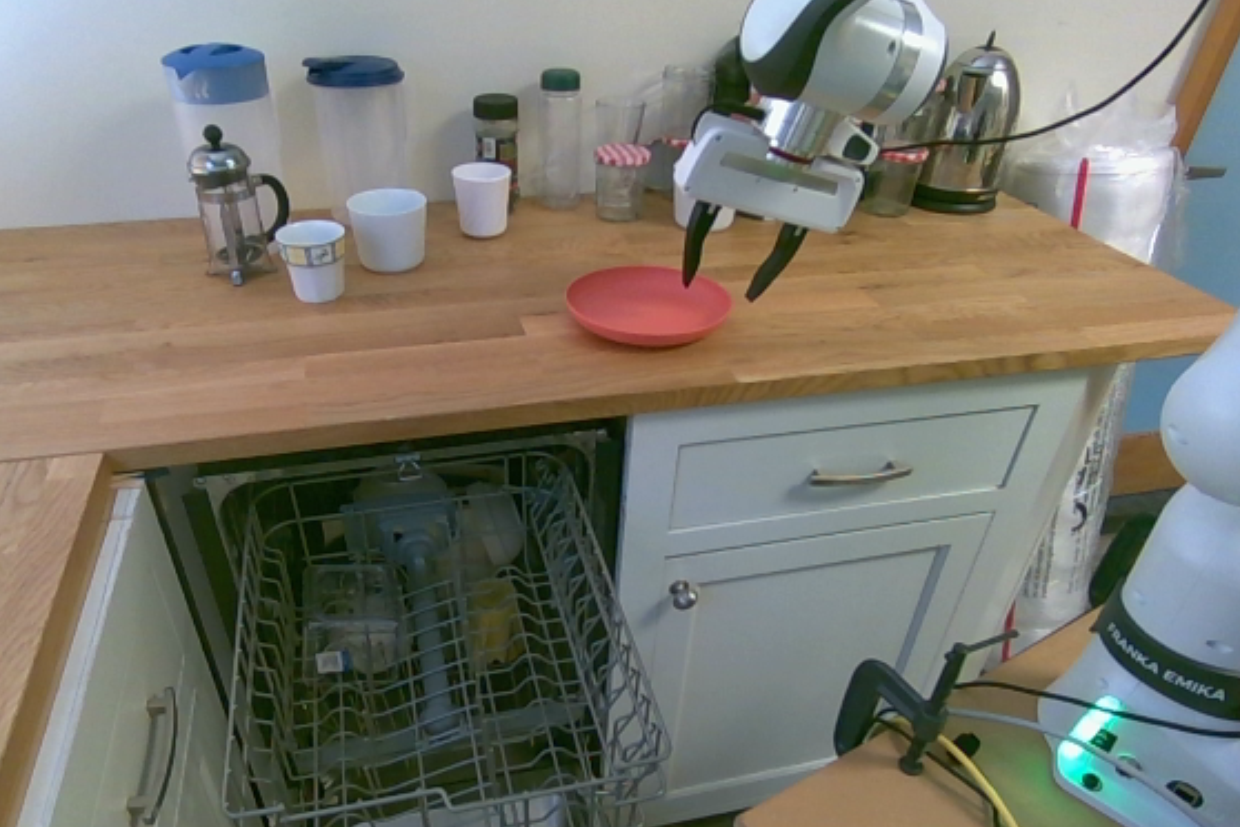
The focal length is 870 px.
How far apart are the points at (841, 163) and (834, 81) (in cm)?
17.4
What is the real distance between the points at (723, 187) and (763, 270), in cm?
12.8
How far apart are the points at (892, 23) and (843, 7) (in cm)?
7.4
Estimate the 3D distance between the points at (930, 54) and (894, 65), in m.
0.033
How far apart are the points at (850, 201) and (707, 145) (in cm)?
17.7
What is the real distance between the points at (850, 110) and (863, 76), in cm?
3.7
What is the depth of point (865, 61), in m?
0.710
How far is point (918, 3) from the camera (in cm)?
72.8
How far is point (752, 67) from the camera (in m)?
0.728
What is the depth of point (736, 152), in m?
0.869
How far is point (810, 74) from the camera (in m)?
0.712
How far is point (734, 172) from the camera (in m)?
0.879
